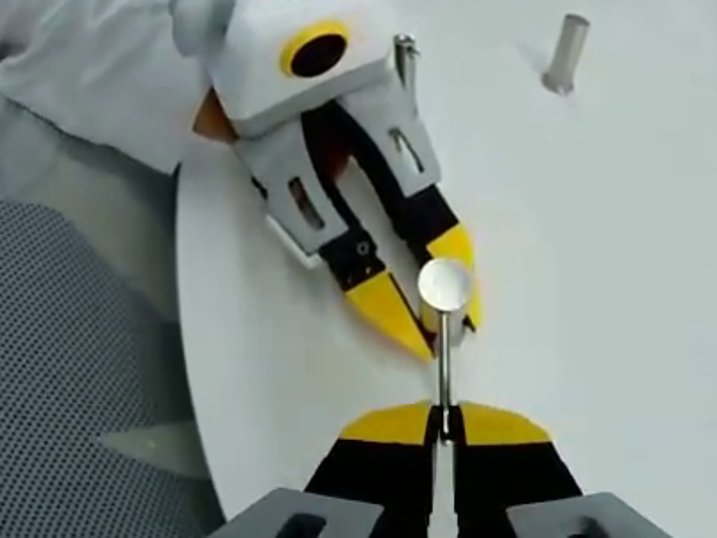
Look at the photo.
Estimate how far from the lens the spot at 333,2 is. Give it in cm. Return JSON. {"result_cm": 10.2}
The spot at 306,24 vs the spot at 499,111: is the first one nearer the camera? Return JSON. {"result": true}
Say the depth of the spot at 303,218. Give it in cm. Return JSON. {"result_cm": 16.0}
How far is it from the spot at 303,218 over to the spot at 499,111? Give it in cm. Return JSON. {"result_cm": 17.1}
Estimate how far from the lens the spot at 249,467 is. Give it in cm. Return JSON. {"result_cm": 16.9}
